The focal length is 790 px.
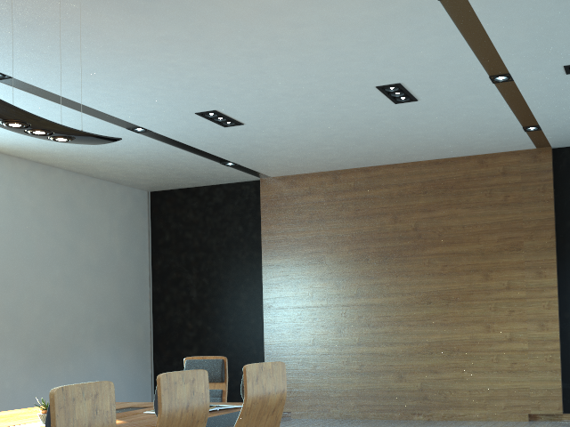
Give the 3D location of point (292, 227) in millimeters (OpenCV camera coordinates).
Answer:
(119, 215, 12115)

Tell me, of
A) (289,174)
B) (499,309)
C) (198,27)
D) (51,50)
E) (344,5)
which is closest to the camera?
(344,5)

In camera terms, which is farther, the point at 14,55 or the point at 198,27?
the point at 14,55

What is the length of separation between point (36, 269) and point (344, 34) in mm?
6190

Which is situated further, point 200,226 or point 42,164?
point 200,226

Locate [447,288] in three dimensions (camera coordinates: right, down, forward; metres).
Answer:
(2.29, 1.05, 10.94)

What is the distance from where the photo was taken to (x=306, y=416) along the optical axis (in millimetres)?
11581

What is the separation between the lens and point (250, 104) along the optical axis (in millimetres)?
8558

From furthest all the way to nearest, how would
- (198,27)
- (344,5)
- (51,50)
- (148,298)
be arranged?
(148,298), (51,50), (198,27), (344,5)

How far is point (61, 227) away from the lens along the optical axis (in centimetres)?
1148

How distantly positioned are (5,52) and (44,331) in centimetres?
498

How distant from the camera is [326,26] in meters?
6.45

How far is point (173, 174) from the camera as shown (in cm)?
1211

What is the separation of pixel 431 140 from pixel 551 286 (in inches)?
100

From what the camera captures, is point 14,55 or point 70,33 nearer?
point 70,33

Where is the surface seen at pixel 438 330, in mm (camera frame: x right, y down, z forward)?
(2165, 1645, 10916)

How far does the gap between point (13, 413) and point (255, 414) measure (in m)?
2.03

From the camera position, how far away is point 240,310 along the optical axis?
12.4 m

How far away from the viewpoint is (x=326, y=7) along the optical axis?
6099 mm

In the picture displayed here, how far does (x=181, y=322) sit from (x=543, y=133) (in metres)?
6.41

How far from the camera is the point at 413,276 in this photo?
11.2 m

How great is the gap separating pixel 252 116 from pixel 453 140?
9.18 ft

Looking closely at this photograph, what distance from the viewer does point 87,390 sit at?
2.87m
